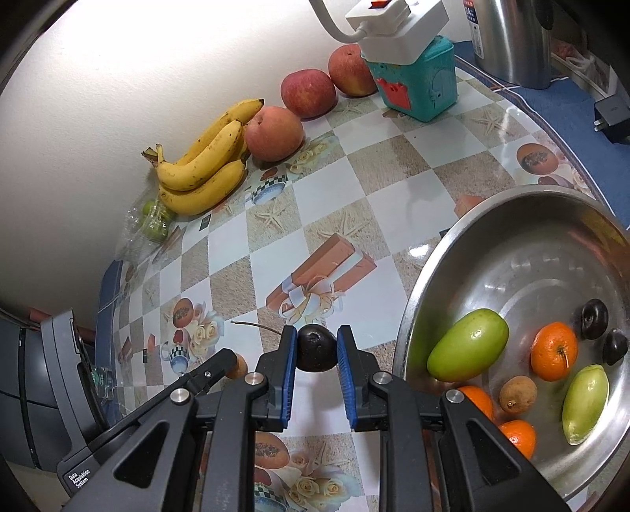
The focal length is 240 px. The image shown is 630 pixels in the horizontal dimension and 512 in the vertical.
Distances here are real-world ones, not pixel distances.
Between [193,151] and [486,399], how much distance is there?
421mm

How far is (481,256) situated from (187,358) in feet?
1.042

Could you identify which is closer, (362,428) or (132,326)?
(362,428)

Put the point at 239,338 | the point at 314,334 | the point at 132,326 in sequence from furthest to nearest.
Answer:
the point at 132,326 → the point at 239,338 → the point at 314,334

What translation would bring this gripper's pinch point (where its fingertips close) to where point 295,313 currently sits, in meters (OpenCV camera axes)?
(-0.016, -0.001, 0.074)

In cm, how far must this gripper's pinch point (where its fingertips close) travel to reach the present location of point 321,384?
6.8

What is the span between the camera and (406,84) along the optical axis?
165mm

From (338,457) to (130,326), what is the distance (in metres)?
0.430

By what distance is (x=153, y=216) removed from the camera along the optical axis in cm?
32.9

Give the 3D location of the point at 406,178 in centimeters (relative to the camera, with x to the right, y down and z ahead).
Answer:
(8.2, -8.1, 19.0)

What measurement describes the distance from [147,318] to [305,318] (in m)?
0.304

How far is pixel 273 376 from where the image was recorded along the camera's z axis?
81mm

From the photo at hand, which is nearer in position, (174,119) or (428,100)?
(428,100)

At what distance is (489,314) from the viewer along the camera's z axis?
10.9cm

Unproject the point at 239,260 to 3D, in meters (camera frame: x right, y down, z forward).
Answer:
(-0.081, -0.011, 0.254)

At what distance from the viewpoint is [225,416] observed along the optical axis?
5.6cm

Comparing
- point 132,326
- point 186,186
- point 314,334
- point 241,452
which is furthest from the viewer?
point 132,326

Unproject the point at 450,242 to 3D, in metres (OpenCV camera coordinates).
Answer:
(0.084, -0.017, 0.130)

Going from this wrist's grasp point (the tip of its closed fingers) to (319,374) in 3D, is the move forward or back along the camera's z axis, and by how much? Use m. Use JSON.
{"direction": "forward", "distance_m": 0.048}

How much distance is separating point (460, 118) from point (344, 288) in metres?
0.217

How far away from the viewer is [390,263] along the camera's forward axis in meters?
0.177

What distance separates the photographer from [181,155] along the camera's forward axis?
36.5 cm

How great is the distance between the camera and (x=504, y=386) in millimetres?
106

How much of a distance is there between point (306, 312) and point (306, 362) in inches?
3.09

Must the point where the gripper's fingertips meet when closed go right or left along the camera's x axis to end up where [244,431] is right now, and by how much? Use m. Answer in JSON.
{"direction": "left", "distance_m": 0.019}

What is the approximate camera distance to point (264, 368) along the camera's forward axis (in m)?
0.087
